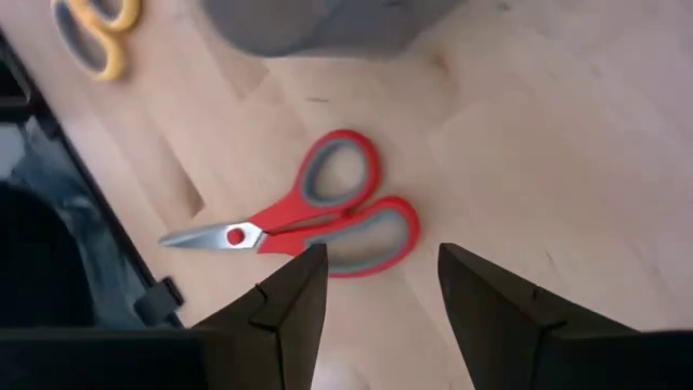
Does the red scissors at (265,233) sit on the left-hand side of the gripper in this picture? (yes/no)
yes
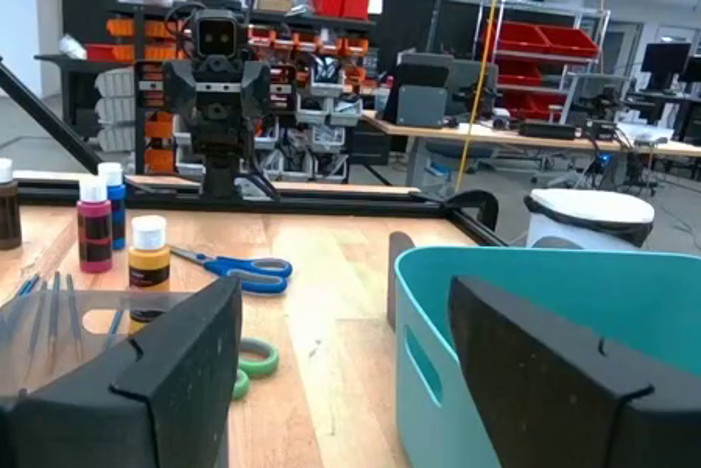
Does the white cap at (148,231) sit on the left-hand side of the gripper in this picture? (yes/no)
yes
